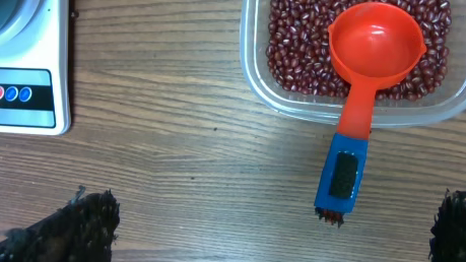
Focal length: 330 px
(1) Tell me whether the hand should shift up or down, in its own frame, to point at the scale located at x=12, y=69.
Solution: Move the gripper down.
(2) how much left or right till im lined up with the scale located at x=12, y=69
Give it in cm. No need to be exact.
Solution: 25 centimeters left, more or less.
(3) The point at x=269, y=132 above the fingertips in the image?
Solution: Yep.
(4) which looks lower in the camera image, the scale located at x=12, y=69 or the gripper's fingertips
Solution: In the camera image, the gripper's fingertips appear lower than the scale located at x=12, y=69.
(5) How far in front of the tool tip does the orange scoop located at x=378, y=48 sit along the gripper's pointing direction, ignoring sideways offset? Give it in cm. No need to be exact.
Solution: 17 centimeters from the fingertips.
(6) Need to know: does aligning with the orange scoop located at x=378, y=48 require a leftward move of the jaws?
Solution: nope
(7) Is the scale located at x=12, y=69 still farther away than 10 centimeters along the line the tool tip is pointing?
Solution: yep
